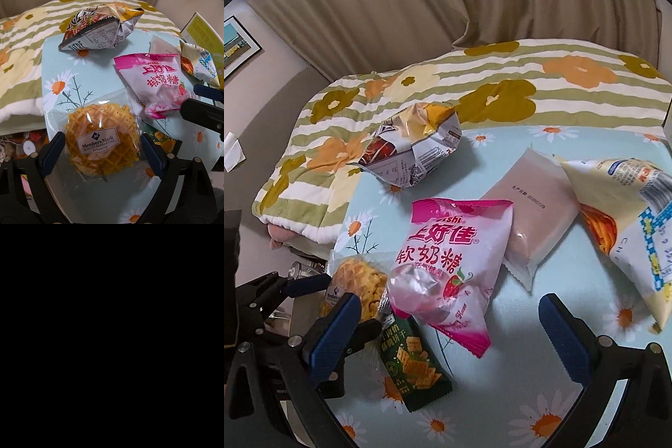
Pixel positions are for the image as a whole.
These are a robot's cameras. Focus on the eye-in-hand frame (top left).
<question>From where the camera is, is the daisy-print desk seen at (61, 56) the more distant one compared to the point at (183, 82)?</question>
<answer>Yes.</answer>
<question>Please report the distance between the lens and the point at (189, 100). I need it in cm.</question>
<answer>6.8 centimeters.</answer>
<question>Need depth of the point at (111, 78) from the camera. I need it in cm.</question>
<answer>15.2 centimeters.</answer>
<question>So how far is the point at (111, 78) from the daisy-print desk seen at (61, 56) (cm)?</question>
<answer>9.1 centimeters.</answer>
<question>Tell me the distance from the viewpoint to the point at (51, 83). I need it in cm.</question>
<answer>13.2 centimeters.</answer>
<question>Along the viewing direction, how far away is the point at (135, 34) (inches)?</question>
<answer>7.7 inches.</answer>
